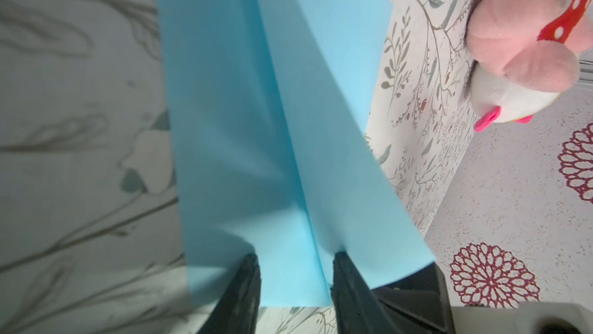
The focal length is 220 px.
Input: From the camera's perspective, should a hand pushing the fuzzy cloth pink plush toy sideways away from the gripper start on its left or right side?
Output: left
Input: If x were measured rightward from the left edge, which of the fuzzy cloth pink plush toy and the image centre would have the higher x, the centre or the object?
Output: the object
